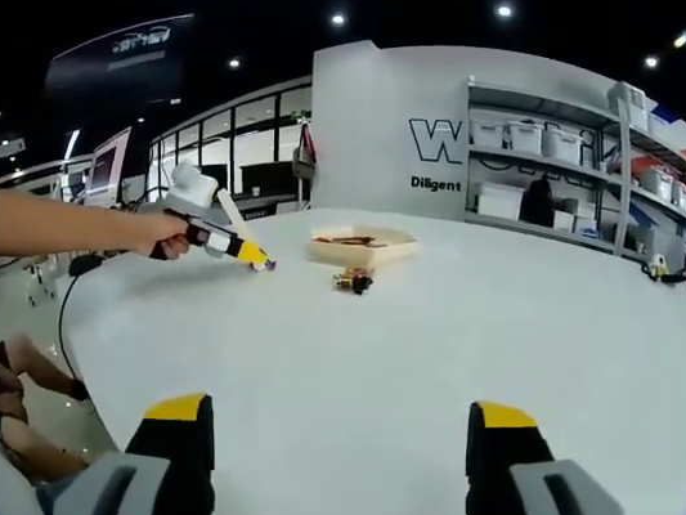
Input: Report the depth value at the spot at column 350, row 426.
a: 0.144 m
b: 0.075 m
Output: a
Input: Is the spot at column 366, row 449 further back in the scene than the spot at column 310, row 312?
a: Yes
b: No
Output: b
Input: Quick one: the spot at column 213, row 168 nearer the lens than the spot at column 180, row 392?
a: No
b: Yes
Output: a
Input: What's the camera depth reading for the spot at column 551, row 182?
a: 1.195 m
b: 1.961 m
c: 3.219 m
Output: b
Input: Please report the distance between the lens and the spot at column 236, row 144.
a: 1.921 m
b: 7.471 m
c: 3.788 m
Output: c
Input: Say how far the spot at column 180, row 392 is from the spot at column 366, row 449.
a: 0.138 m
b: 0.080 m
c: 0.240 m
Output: a
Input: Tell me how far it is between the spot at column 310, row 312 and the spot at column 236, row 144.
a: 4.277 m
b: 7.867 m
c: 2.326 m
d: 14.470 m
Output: a
